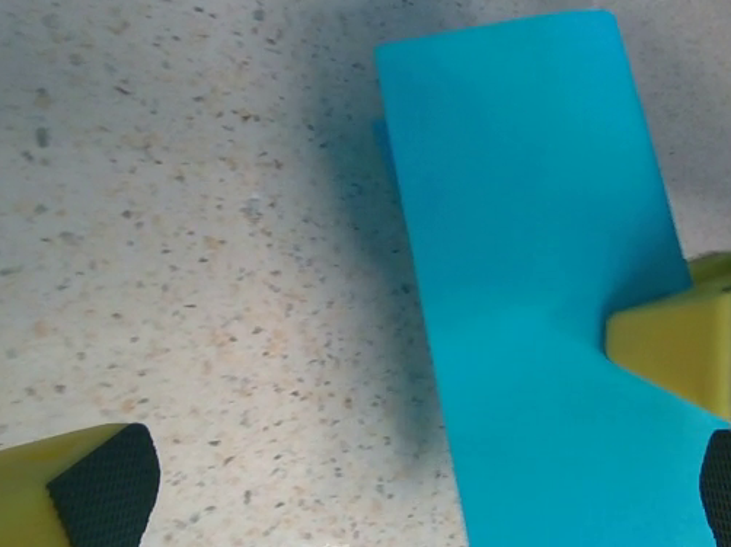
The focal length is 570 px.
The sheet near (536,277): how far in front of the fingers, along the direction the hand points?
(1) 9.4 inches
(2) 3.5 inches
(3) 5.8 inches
2

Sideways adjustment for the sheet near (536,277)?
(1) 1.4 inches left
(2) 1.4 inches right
2

